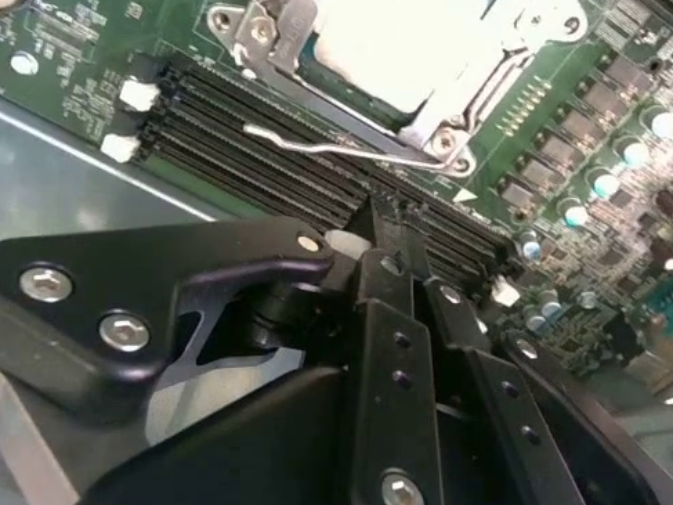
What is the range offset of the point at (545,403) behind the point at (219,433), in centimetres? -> It's 3.7 cm deeper.
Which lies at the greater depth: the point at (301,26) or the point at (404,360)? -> The farther one is the point at (301,26).
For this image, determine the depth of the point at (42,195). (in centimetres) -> Estimated at 18.2 cm.
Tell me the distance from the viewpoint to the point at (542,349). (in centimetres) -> The depth is 12.0 cm.
